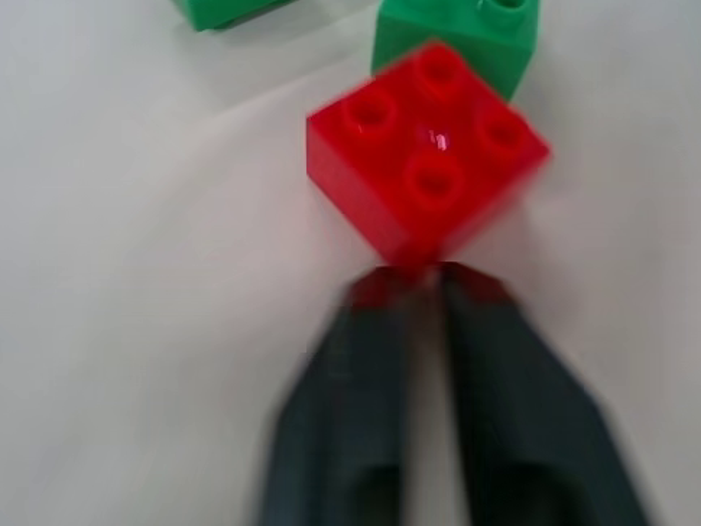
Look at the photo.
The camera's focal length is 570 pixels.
Input: In this image, is the red block @ (x=428, y=151) narrower than 4.6 centimetres? True or false?
Output: true
